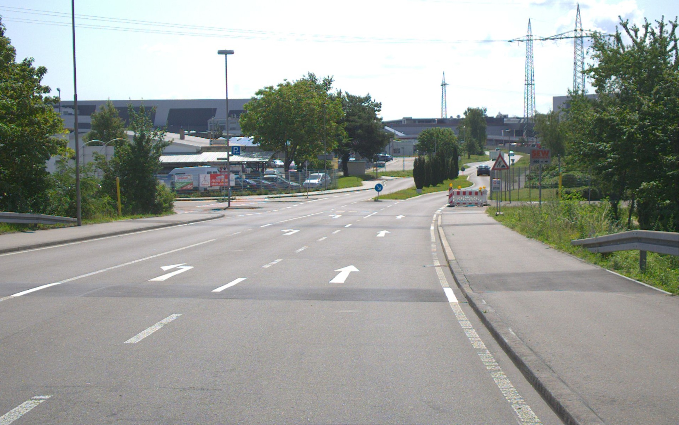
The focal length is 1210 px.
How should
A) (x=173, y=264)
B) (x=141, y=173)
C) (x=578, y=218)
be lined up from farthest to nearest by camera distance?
(x=141, y=173) → (x=578, y=218) → (x=173, y=264)

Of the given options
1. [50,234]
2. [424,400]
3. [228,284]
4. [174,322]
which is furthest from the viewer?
[50,234]

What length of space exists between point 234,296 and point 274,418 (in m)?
8.91

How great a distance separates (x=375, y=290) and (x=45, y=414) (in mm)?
10391

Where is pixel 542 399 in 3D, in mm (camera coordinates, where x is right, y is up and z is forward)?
(1495, -1382, 8820)

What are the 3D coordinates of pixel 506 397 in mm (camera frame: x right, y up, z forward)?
(1254, -1385, 8958)

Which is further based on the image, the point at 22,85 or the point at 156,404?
the point at 22,85

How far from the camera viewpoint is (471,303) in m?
16.4

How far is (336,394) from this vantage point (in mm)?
9026

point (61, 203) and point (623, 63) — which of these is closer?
point (623, 63)

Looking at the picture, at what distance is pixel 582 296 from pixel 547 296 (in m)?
0.50

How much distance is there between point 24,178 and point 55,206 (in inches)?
92.4

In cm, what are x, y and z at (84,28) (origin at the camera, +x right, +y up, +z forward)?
(-891, 629, 4275)

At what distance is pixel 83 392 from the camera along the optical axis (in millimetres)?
8961

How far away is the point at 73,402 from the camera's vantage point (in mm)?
8557

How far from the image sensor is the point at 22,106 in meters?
39.1

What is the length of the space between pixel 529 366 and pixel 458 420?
89.6 inches

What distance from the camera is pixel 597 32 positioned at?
4052cm

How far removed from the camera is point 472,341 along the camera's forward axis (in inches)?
480

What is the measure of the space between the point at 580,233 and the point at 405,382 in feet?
64.6

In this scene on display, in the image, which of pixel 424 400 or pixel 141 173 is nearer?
pixel 424 400

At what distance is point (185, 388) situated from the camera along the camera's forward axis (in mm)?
9219

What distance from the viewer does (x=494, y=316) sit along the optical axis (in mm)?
13752
